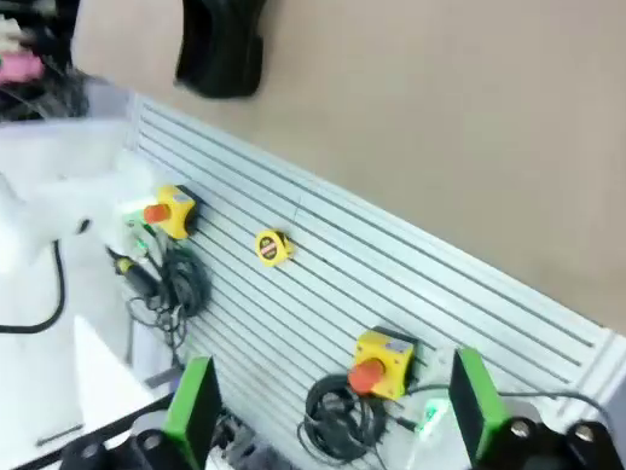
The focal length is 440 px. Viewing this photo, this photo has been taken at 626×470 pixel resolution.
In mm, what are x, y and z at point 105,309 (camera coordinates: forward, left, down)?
(2275, 1173, 421)

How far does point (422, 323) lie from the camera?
1.952 ft

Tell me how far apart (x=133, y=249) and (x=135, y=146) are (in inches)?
9.22

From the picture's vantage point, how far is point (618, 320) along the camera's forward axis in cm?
32.4

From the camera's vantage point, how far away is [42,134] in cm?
165.1

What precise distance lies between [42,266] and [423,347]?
191.4 cm

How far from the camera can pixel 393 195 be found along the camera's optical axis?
0.44 meters

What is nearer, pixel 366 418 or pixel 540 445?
pixel 540 445

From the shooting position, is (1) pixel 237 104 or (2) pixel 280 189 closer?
(1) pixel 237 104

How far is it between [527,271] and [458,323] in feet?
0.69

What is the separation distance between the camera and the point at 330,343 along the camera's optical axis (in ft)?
2.31

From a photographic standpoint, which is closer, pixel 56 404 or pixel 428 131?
pixel 428 131

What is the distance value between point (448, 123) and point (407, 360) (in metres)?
0.34

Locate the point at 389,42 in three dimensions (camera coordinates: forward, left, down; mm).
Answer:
(405, -75, -191)

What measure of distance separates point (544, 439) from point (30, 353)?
2.51m

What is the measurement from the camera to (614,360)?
17.21 inches

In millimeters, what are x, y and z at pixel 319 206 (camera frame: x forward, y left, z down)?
(663, -10, -44)

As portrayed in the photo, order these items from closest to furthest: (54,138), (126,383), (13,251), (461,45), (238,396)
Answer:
(461,45)
(13,251)
(238,396)
(126,383)
(54,138)

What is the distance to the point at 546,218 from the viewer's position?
0.35 metres

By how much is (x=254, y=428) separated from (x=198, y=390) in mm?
831

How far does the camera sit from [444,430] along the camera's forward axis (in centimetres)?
50.3

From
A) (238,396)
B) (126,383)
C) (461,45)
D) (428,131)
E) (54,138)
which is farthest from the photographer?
(54,138)

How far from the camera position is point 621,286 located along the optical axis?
318mm
